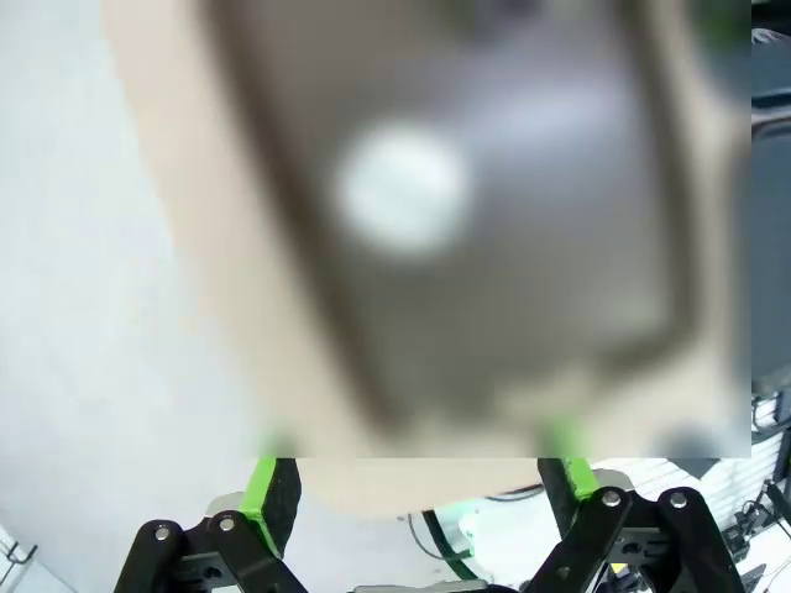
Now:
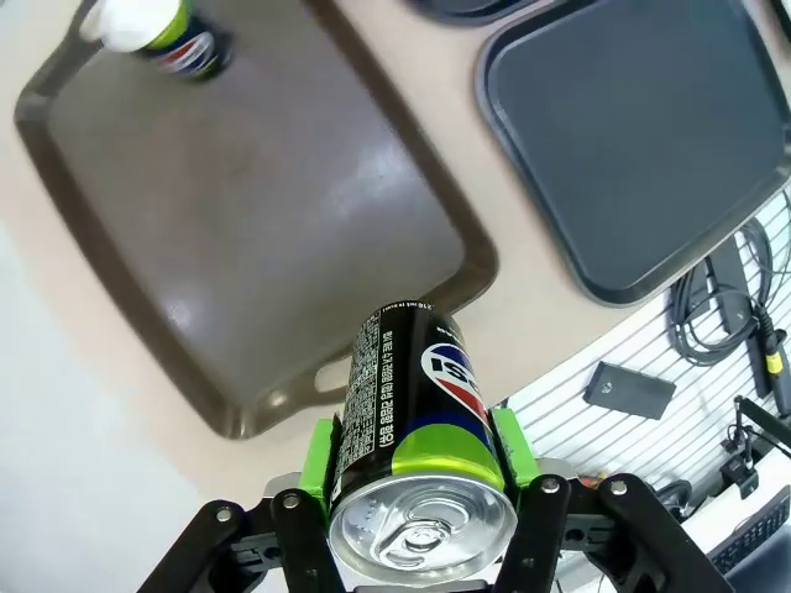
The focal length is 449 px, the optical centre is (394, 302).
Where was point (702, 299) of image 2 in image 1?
[772, 388]
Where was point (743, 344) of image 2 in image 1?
[780, 433]
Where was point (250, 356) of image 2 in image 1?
[433, 361]
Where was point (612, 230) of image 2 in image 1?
[769, 330]
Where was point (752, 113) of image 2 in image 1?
out of view
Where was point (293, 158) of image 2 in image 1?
[565, 174]
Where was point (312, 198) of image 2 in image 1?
[568, 222]
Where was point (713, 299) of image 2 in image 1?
[777, 392]
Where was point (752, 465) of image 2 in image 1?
[748, 538]
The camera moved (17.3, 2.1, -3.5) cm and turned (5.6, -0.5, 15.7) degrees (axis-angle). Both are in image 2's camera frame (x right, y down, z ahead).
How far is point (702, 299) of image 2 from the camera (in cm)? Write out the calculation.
Same point in image 1: (772, 388)
Lens distortion: too large to triangulate
Depth by eye ≈ 52.6 cm
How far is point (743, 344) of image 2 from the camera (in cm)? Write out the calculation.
Same point in image 1: (780, 433)
Lens distortion: too large to triangulate
Depth by eye ≈ 57.7 cm
